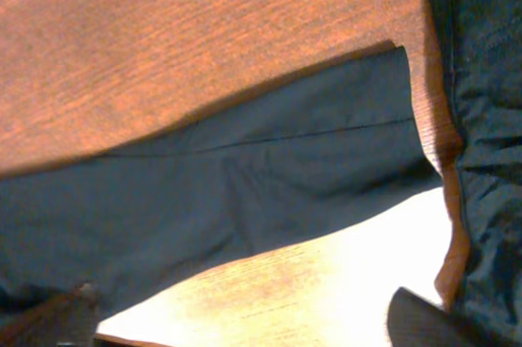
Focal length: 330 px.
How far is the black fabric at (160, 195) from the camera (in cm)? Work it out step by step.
Real size ≈ 13.7 cm
Edge pixels: (144, 141), (186, 277)
Size in the image = √((186 - 144)² + (277 - 141)²) = 142 px
Distance = focal length · real size / size in the image = 330 · 13.7 / 142 = 31.8 cm
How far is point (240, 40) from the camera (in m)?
0.272
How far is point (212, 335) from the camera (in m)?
0.336
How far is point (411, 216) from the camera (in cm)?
28.8
